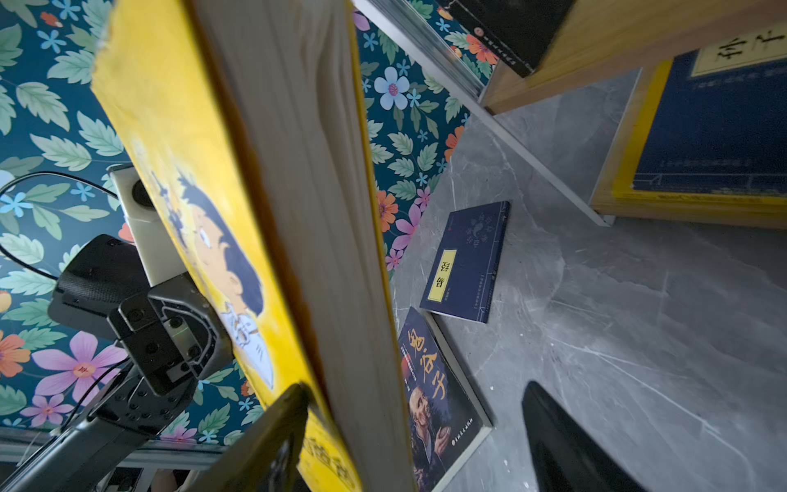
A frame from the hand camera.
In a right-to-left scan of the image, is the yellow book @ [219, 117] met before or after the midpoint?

after

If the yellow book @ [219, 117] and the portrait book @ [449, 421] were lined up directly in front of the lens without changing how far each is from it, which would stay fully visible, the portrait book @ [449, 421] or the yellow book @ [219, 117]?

the yellow book

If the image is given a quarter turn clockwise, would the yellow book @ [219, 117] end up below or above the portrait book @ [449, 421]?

above

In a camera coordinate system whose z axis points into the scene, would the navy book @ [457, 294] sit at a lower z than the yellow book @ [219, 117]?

no

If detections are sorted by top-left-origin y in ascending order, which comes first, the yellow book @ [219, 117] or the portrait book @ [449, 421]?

the yellow book

